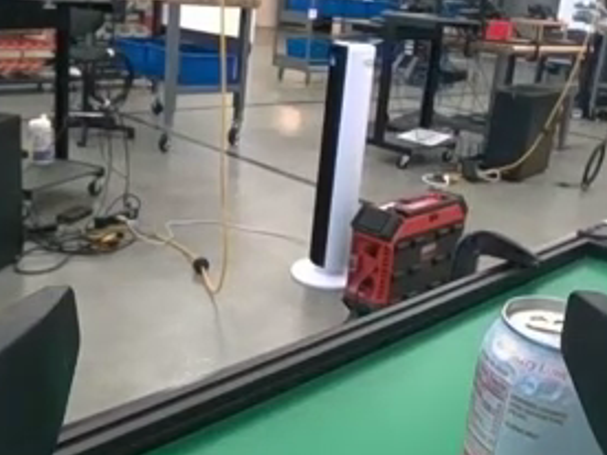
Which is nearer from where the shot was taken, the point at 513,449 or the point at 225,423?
the point at 513,449

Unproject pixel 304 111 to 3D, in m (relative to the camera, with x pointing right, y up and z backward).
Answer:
(0.000, 0.825, -5.020)

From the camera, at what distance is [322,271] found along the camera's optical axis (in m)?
2.475

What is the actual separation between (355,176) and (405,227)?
32.1 centimetres

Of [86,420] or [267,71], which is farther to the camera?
[267,71]

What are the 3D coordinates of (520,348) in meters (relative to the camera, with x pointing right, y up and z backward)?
(0.086, -0.048, -0.293)

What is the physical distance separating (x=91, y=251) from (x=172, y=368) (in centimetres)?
83.0

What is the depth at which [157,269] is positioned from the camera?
2384 millimetres

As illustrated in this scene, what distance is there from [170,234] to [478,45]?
7.117 feet

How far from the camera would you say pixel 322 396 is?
0.468 m

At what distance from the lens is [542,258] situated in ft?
2.311

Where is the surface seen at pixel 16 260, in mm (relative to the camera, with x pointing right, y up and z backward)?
(-989, -114, -2397)

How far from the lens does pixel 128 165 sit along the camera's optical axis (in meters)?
3.445

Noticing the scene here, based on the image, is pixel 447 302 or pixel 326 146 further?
pixel 326 146

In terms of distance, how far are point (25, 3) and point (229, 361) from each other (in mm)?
1709

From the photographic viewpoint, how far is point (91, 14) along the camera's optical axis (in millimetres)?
2969

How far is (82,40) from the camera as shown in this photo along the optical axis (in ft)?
11.113

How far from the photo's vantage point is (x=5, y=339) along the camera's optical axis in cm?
8.3

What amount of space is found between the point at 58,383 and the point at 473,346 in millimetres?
489

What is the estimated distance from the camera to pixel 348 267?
248.0 cm

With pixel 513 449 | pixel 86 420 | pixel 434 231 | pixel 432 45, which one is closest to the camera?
pixel 513 449

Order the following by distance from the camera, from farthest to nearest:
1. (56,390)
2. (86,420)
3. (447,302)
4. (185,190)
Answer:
(185,190)
(447,302)
(86,420)
(56,390)

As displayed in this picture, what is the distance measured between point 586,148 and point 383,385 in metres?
4.314
